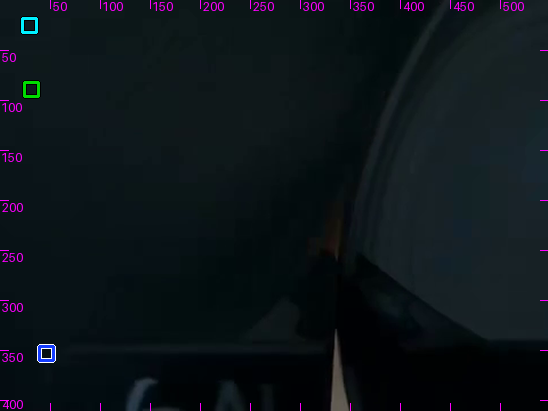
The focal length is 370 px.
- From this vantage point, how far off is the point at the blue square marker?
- Approx. 18cm
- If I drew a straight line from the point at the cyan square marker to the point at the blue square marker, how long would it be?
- Approx. 16cm
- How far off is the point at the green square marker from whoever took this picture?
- Approx. 19cm
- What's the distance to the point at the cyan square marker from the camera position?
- Approx. 20cm
